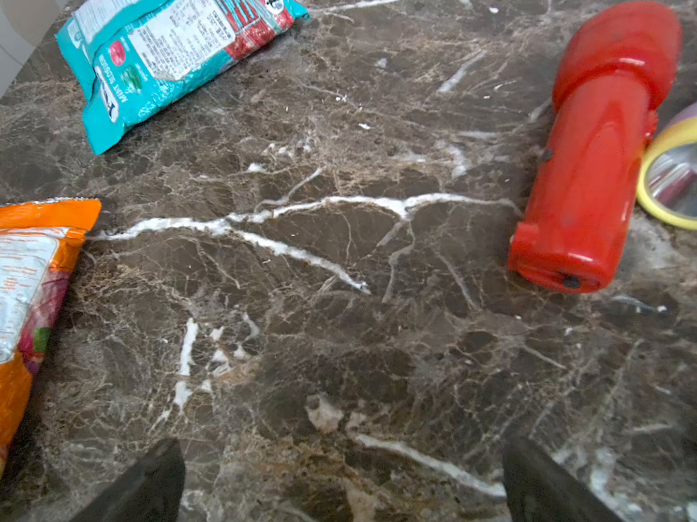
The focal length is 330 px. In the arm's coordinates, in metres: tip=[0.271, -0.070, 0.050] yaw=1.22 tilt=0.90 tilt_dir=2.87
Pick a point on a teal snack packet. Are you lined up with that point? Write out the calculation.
Teal snack packet: pixel (148, 41)
Where the gripper would land if lowered vertically: (353, 449)
Gap right in the image ≈ -0.128 m
Gap up in the image ≈ 0.225 m
Image right, in the arm's axes = (cos(yaw), sin(yaw)) = (cos(1.22), sin(1.22)) = (0.344, 0.939)
Image up, in the arm's axes = (-sin(yaw), cos(yaw)) = (-0.939, 0.344)
Move = gap right × image right + gap up × image up = -0.128 × (0.344, 0.939) + 0.225 × (-0.939, 0.344) = (-0.255, -0.043) m
New position = tip + move = (0.271, -0.070) + (-0.255, -0.043) = (0.016, -0.113) m
Distance to move = √((-0.255)² + (-0.043)²) = 0.259 m
Lined up (within 0.02 m)? 0.259 ≥ 0.02, so no
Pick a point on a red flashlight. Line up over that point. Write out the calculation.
Red flashlight: pixel (618, 65)
Where the gripper would land if lowered vertically: (353, 449)
Gap right in the image ≈ 0.121 m
Gap up in the image ≈ 0.139 m
Image right, in the arm's axes = (cos(yaw), sin(yaw)) = (cos(1.22), sin(1.22)) = (0.344, 0.939)
Image up, in the arm's axes = (-sin(yaw), cos(yaw)) = (-0.939, 0.344)
Move = gap right × image right + gap up × image up = 0.121 × (0.344, 0.939) + 0.139 × (-0.939, 0.344) = (-0.089, 0.161) m
New position = tip + move = (0.271, -0.070) + (-0.089, 0.161) = (0.182, 0.091) m
Distance to move = √((-0.089)² + 0.161²) = 0.184 m
Lined up to begin with (within 0.02 m)? 0.184 ≥ 0.02, so no
